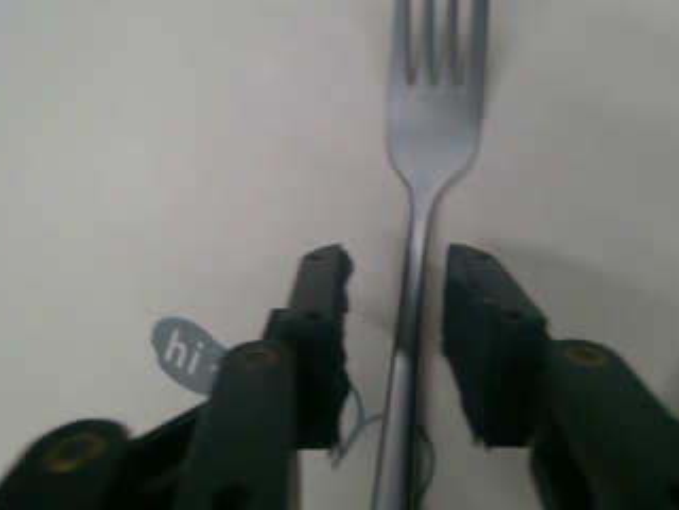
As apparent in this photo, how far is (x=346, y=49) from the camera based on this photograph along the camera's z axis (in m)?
0.13

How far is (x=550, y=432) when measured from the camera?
0.06 m

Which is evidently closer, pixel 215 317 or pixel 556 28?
pixel 556 28

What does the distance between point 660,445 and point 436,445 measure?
0.247ft

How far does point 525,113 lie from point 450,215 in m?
0.03

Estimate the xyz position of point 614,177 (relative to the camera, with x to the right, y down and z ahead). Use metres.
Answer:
(0.067, -0.019, 0.109)

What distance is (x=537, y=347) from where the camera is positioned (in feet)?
0.23

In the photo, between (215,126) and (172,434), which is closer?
(172,434)

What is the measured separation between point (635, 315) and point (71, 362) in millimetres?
165

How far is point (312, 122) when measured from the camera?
131 mm

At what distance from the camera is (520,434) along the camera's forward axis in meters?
0.07

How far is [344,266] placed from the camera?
97 millimetres

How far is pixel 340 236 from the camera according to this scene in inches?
5.04

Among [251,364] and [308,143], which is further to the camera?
[308,143]

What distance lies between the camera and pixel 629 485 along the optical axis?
0.151 feet

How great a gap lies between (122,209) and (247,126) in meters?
0.05

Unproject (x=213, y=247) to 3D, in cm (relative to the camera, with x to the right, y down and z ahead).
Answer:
(-3.7, -0.2, 13.8)
